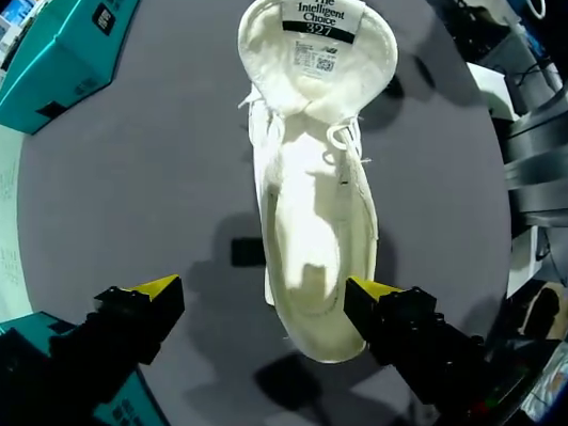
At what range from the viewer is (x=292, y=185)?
213mm

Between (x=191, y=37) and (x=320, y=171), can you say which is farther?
(x=191, y=37)

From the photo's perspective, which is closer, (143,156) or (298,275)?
(298,275)

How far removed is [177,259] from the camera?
9.07 inches

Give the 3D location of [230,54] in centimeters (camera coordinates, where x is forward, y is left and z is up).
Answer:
(23.6, 6.9, 20.5)

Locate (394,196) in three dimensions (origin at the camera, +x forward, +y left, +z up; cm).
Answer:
(23.0, -12.3, 1.6)

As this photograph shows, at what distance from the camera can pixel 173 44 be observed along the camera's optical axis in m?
0.236

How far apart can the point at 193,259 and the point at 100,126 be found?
0.809ft

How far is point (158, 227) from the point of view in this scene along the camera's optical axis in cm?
23.1

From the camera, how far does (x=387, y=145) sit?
232 millimetres

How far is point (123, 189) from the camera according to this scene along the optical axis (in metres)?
0.232

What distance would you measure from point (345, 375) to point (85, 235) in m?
0.400

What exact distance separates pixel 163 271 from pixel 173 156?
135mm

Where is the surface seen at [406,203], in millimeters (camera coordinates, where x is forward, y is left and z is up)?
(230, -139, 9)

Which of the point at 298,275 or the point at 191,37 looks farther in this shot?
the point at 191,37

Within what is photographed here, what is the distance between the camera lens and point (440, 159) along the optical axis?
23.1 centimetres

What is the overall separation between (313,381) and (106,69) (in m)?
0.534

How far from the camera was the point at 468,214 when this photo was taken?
229 mm

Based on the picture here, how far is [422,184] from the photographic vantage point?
0.230 metres

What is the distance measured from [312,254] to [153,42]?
389 mm

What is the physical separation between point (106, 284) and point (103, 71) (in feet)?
1.044
